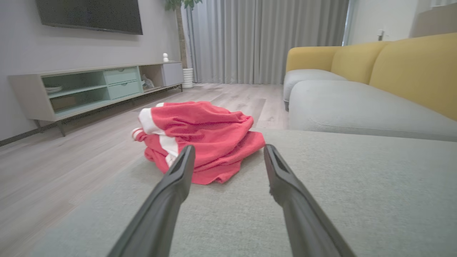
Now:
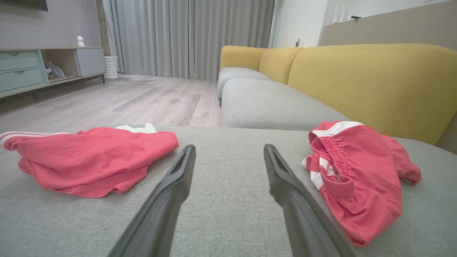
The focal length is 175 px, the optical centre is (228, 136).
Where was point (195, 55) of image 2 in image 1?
[260, 60]
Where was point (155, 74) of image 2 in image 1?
[223, 82]
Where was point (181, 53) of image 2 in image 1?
[247, 60]
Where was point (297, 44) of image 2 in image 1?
[380, 38]
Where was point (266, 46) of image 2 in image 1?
[339, 44]
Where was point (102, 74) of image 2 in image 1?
[180, 84]
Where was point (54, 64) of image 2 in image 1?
[147, 77]
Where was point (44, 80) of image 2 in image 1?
[140, 90]
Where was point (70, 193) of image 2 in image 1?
hidden
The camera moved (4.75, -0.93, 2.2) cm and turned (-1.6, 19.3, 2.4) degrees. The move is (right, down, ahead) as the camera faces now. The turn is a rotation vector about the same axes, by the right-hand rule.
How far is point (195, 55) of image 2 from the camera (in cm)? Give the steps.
In image 1: (260, 60)
Lens distortion: small
With the camera's turn undone = (260, 60) rotated by (1.6, -19.3, -2.4) degrees = (197, 54)
Disparity in x = 197 − 195 = 2 px, too small to triangulate
Depth by eye ≈ 340.9 cm
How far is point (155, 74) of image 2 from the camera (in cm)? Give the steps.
In image 1: (223, 82)
Lens distortion: small
With the camera's turn undone = (223, 82) rotated by (1.6, -19.3, -2.4) degrees = (158, 74)
Disparity in x = 158 − 155 = 3 px, too small to triangulate
Depth by eye ≈ 350.5 cm
